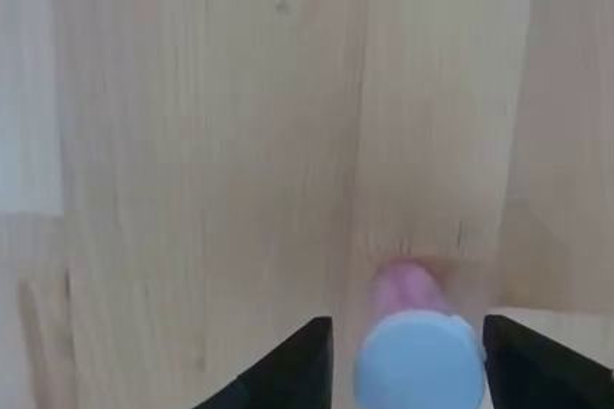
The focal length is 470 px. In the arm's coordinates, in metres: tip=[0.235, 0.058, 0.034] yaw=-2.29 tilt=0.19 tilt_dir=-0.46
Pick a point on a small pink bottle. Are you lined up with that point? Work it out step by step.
Small pink bottle: pixel (411, 370)
Spot straight below the gripper: (409, 340)
Error right in the picture ≈ 0.000 m
Error up in the picture ≈ -0.001 m
Picture right, in the arm's axes = (cos(yaw), sin(yaw)) = (cos(-2.29), sin(-2.29)) = (-0.659, -0.752)
Picture up, in the arm's axes = (-sin(yaw), cos(yaw)) = (0.752, -0.659)
Move = error right × picture right + error up × picture up = 0.000 × (-0.659, -0.752) + (-0.001) × (0.752, -0.659) = (-0.001, 0.001) m
New position = tip + move = (0.235, 0.058) + (-0.001, 0.001) = (0.234, 0.059) m
Distance to move = √((-0.001)² + 0.001²) = 0.001 m
Lined up (within 0.02 m)? 0.001 < 0.02, so yes
